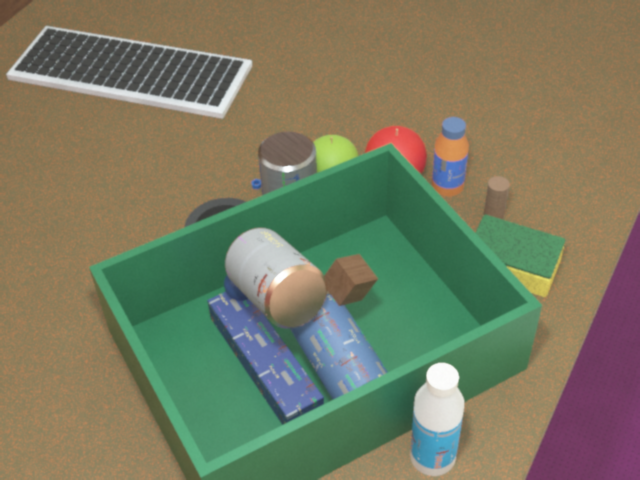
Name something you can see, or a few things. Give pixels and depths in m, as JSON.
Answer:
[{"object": "cylinder", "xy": [496, 197], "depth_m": 1.219}, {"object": "box", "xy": [265, 358], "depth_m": 1.073}]

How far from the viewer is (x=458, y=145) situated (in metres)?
1.232

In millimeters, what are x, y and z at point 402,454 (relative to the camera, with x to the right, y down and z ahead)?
(90, 233, 1033)

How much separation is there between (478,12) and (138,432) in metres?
0.913

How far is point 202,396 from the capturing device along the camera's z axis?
3.560 ft

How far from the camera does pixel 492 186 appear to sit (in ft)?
3.988

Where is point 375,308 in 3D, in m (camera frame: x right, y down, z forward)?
(0.068, 0.084, 1.164)

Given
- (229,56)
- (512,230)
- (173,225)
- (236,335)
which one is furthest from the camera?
(229,56)

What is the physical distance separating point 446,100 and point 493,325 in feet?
1.720

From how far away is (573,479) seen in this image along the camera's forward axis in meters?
1.903

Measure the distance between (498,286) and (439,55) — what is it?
55.7cm

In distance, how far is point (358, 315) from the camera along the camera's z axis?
115.7cm

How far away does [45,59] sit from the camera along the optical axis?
4.912 ft

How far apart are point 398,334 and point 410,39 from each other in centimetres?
59.0

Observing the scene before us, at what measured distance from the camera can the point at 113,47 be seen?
150.9 centimetres

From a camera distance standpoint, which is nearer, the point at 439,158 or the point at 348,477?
the point at 348,477

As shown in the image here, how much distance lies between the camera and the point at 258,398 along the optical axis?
108.1 centimetres
